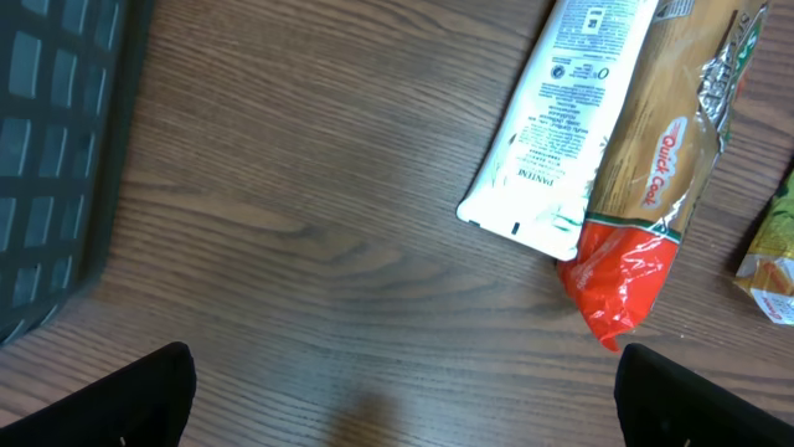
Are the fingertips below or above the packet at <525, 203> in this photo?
Below

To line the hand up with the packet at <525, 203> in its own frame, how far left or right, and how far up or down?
Right: 3.0 inches, down: 0.9 inches

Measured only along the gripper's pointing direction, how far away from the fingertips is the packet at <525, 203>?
About 6.1 inches

